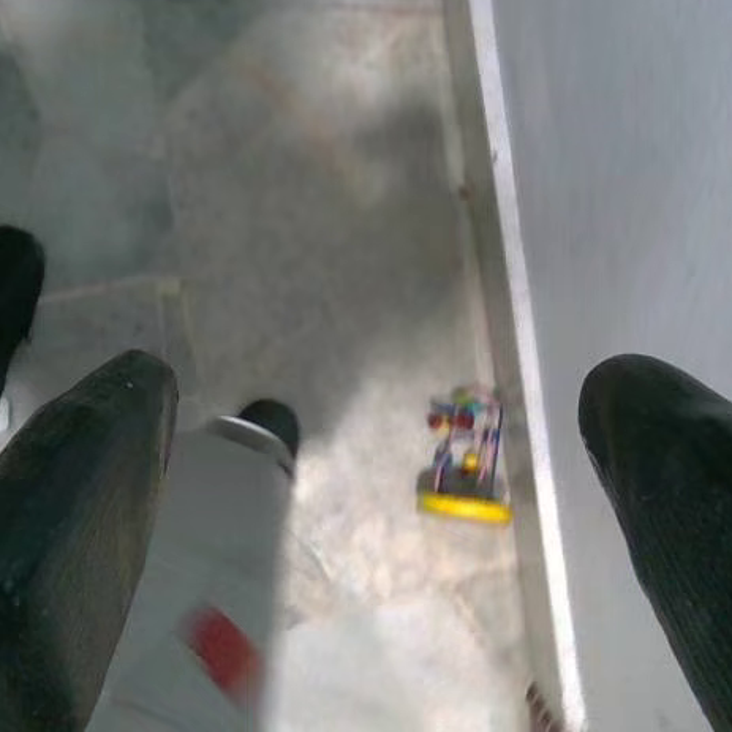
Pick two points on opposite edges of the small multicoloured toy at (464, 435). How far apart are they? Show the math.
Actual size ≈ 12.7 cm
Endpoints: (464, 388), (464, 517)
Size in pixels = 517 - 388 = 129 px
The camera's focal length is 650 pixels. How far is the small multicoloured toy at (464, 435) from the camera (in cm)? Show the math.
Depth = focal length × actual size / size in pixels = 650 × 12.7 / 129 = 64.0 cm
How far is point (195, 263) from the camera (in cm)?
64.0
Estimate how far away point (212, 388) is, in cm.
64.2
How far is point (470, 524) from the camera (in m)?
0.648
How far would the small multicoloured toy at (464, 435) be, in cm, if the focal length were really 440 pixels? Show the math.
Depth = focal length × actual size / size in pixels = 440 × 12.7 / 129 = 43.3 cm
